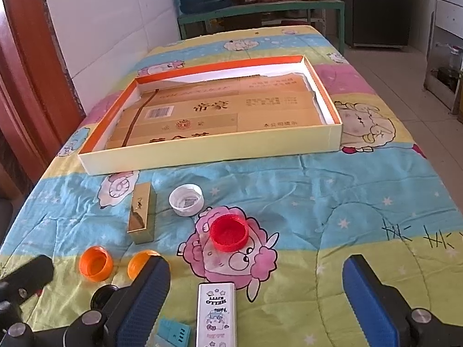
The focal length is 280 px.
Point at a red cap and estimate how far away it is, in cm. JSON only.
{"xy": [230, 233], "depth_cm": 22.5}
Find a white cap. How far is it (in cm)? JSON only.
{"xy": [186, 199], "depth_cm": 25.7}
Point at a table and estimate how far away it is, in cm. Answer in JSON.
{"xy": [376, 185], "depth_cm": 25.2}
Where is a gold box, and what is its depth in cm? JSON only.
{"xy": [142, 215], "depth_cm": 23.1}
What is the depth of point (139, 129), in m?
0.356
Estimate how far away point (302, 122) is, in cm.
33.5
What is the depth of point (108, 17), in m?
0.519
